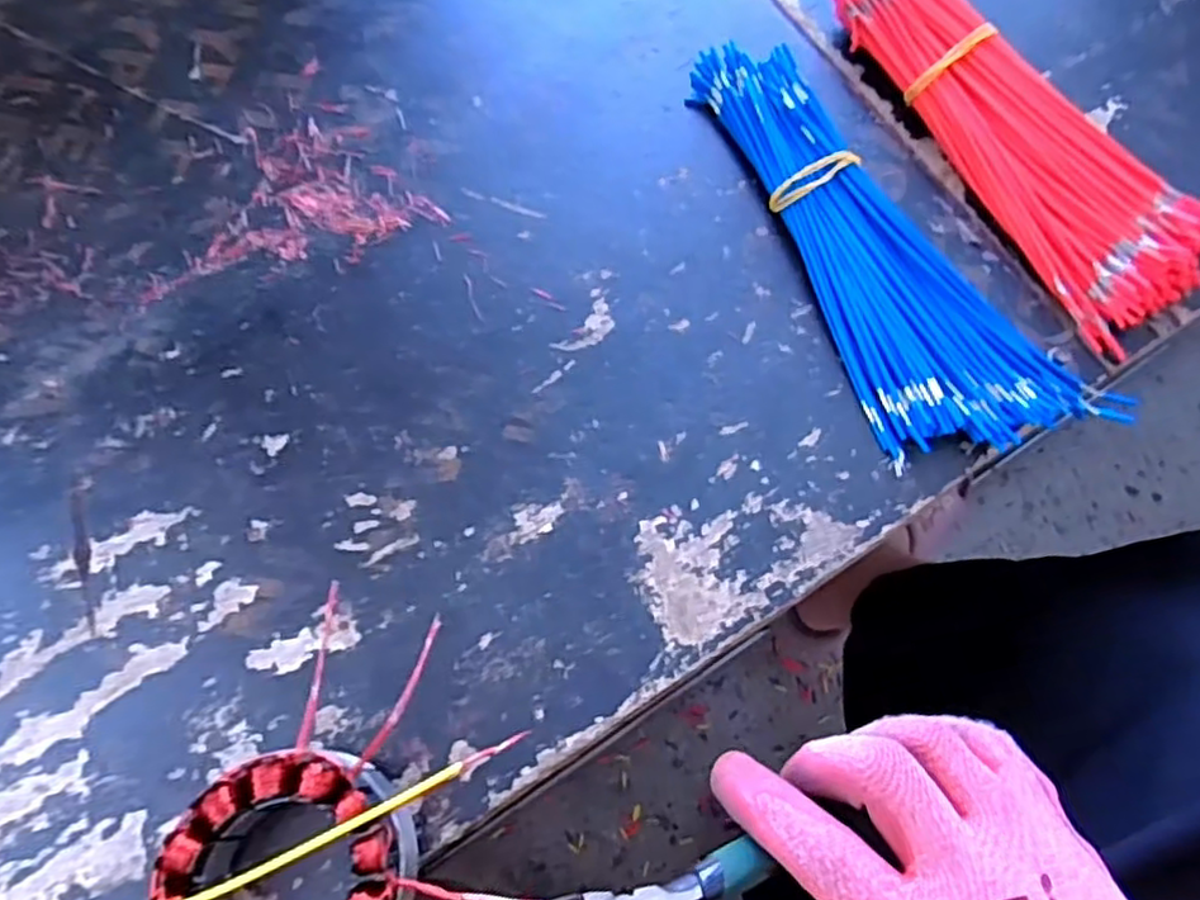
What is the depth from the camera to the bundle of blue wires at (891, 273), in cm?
40.2
